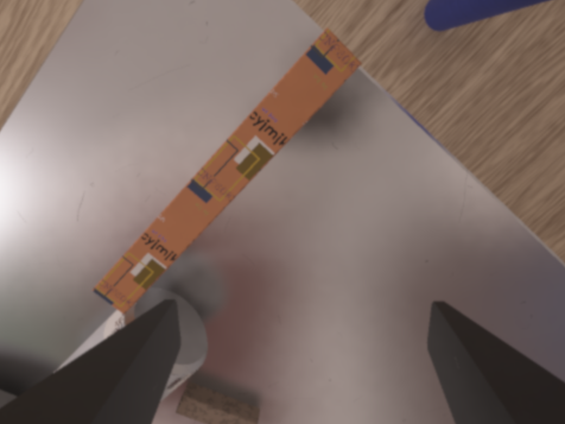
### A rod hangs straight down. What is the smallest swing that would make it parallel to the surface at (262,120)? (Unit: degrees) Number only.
90

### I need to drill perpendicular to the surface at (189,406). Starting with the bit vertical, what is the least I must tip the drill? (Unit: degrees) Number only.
1

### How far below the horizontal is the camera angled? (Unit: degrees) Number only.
69

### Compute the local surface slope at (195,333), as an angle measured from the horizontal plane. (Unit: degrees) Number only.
90

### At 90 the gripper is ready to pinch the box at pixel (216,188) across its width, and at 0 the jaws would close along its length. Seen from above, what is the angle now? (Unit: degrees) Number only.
47

